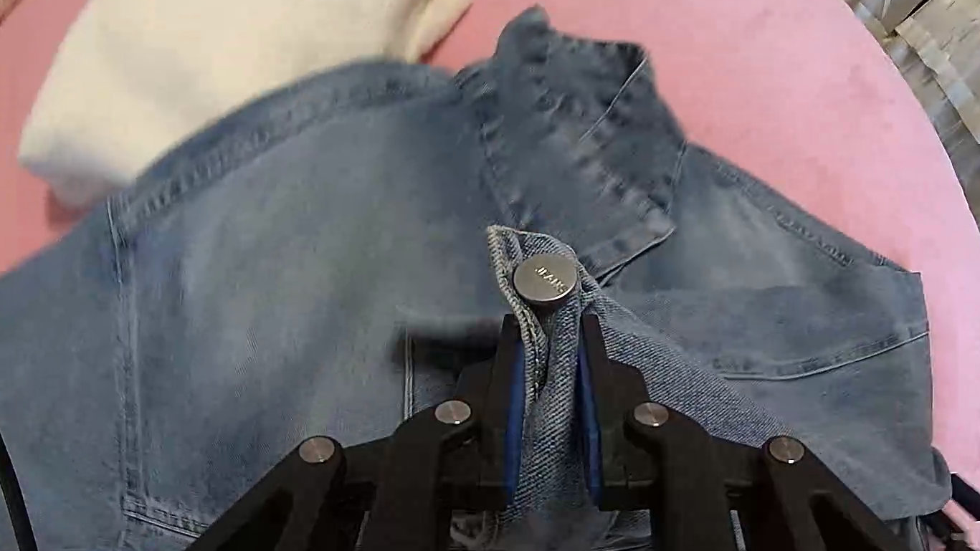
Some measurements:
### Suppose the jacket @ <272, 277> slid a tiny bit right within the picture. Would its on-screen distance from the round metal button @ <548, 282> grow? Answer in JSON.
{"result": "no"}

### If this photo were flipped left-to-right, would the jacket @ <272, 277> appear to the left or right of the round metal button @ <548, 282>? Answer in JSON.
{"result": "right"}

